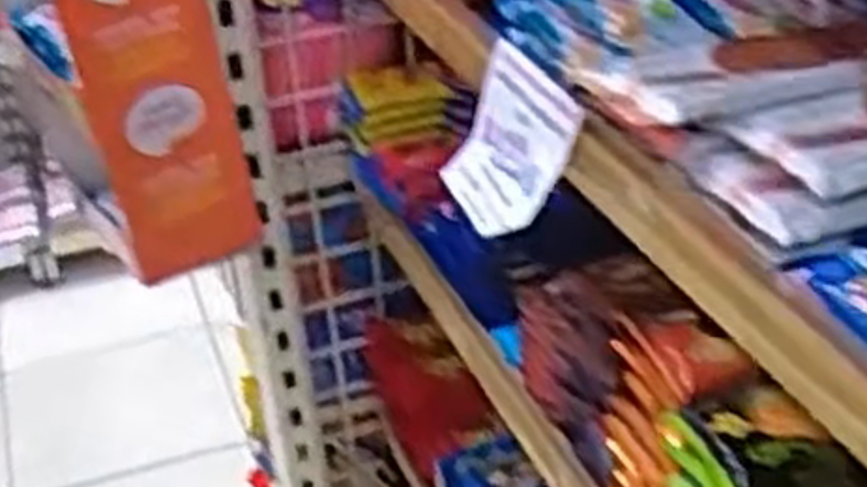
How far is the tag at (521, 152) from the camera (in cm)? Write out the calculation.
Opposite edges: (545, 71), (477, 237)
Physical size: about 9.2 cm
Size in pixels = sqrt((545 - 477)^2 + (237 - 71)^2) = 179 px
Focal length: about 1250 px
Depth = focal length * physical size / size in pixels = 1250 * 9.2 / 179 = 64.2 cm
